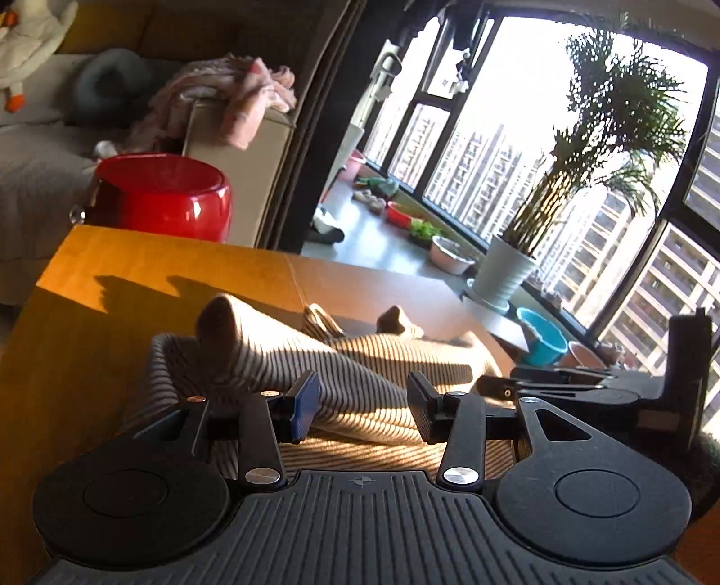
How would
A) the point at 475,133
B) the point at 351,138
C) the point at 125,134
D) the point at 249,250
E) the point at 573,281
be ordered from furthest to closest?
the point at 475,133, the point at 573,281, the point at 351,138, the point at 125,134, the point at 249,250

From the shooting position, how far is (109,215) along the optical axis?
33.9 cm

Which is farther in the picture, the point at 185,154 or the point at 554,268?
the point at 554,268

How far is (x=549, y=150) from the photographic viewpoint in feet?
5.935

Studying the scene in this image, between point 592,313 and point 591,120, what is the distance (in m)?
1.155

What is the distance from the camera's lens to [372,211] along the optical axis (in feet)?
9.270

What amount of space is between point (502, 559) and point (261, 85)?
776 mm

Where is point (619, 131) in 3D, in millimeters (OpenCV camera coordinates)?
(1414, -908, 1270)

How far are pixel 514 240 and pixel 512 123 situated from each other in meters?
1.121

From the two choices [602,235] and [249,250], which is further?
[602,235]

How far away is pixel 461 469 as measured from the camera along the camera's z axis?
0.064 meters

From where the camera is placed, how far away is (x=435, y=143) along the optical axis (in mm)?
2869

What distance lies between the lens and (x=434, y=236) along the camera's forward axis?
2399 mm

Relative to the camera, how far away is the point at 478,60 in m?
2.332

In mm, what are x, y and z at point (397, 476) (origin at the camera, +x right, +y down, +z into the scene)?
(7, 36, 61)

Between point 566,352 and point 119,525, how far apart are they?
1681mm

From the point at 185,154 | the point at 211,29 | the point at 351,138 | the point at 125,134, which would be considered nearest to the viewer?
the point at 185,154

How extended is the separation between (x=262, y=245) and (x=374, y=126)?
329.3cm

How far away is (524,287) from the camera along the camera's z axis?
2037 mm

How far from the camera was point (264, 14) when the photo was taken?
1.017 m

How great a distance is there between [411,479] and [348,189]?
324.8 centimetres

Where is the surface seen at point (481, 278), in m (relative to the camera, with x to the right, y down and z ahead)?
(0.706, -0.112, 1.904)

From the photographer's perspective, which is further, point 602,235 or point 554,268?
point 554,268
